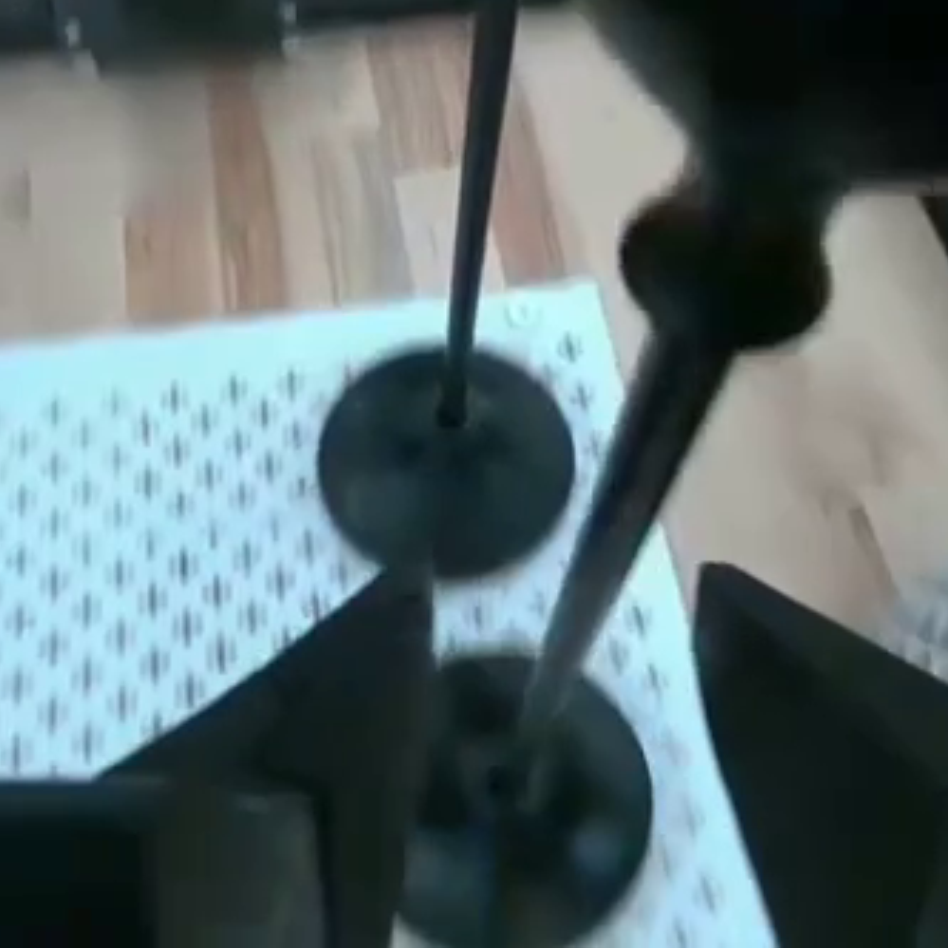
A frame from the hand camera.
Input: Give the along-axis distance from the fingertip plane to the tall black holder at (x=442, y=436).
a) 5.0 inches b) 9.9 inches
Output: a
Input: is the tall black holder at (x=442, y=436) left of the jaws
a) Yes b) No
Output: a
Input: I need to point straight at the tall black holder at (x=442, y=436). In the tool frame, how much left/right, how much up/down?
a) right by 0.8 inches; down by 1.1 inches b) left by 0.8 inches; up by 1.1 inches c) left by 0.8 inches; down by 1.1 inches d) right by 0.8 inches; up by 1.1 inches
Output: c
